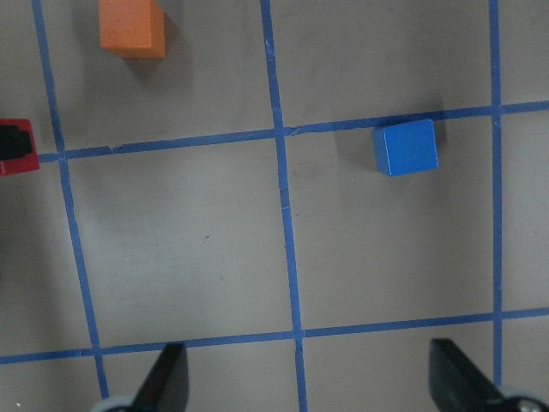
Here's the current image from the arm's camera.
1. Current distance from fingertips to the blue block? Reply in plain English.
The blue block is located 0.281 m from the end effector's fingertips.
